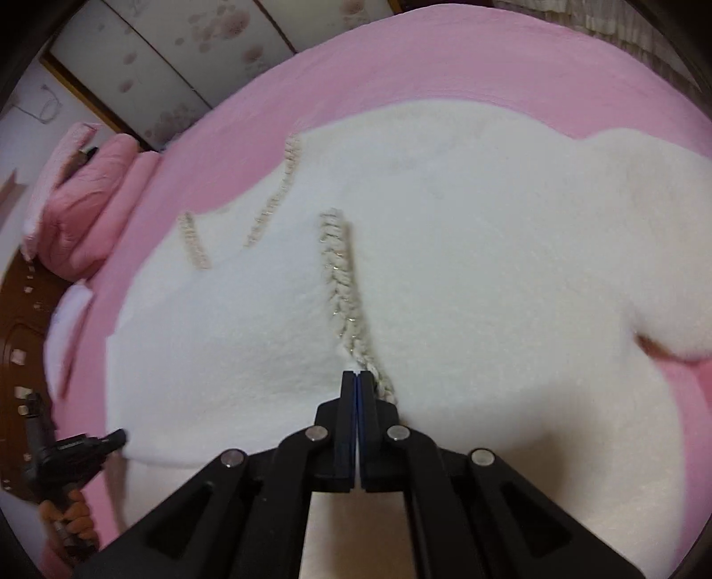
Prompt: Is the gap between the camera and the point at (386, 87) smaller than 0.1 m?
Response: Nope.

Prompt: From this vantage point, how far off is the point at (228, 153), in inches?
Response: 15 in.

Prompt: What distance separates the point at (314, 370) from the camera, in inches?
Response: 6 in.

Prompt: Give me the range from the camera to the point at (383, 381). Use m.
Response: 0.13 m.

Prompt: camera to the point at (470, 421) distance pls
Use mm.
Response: 107 mm.

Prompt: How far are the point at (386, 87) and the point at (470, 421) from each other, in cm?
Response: 33 cm.

